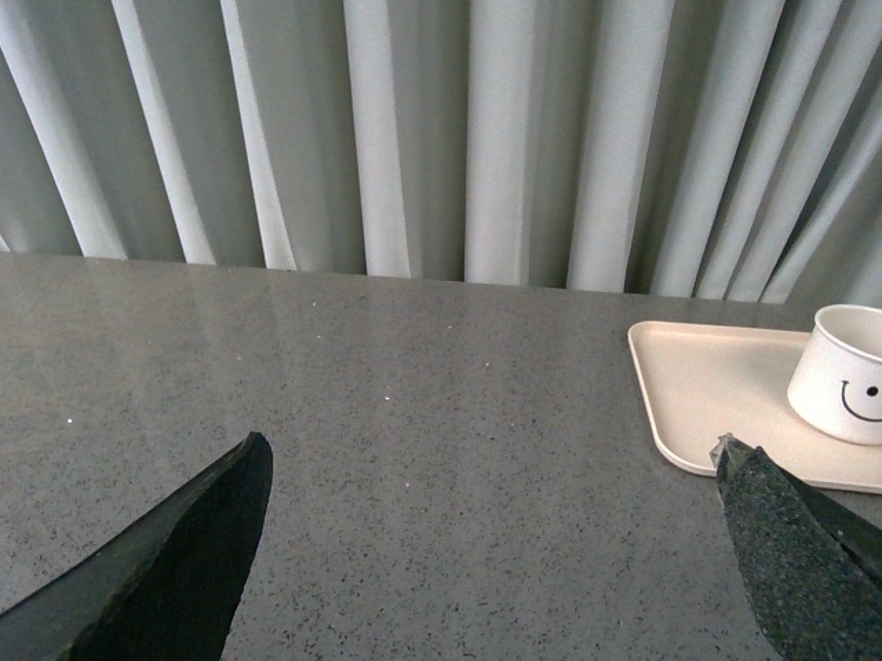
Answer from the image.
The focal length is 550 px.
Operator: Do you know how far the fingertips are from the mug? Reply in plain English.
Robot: The gap between the jaw tips and the mug is about 43.7 cm.
